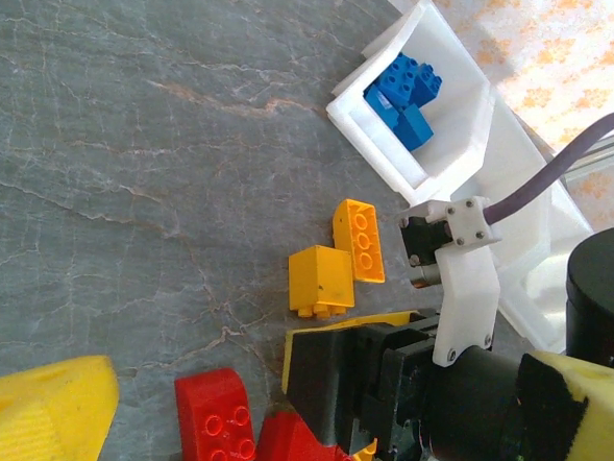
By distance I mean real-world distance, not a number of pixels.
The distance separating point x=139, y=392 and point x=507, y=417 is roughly 17.0 cm.
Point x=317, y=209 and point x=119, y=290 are 16.2 cm apart.
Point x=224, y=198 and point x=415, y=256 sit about 13.6 cm from each other.
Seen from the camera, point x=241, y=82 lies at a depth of 31.6 cm.
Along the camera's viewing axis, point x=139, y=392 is 20.8 cm out.
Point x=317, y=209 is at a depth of 32.8 cm.
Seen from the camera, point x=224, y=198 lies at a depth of 27.5 cm.
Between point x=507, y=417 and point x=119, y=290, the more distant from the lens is point x=119, y=290.
